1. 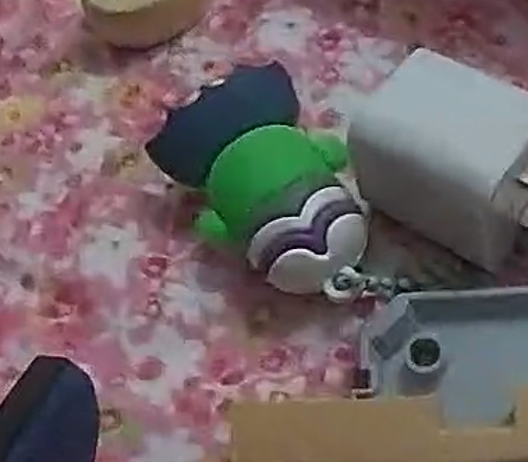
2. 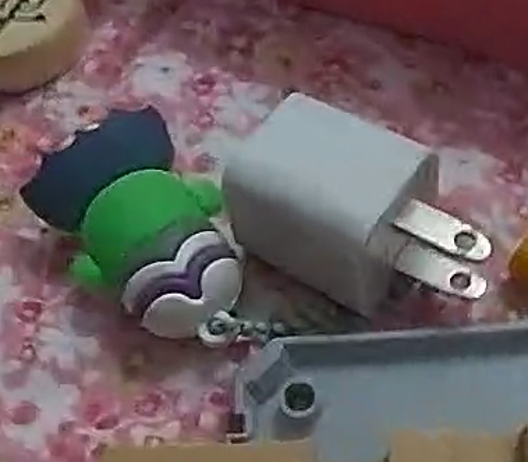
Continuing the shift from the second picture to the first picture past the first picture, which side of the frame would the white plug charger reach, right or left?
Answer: right
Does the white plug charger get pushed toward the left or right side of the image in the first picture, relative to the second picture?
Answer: right
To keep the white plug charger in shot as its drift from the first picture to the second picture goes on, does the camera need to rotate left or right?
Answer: left
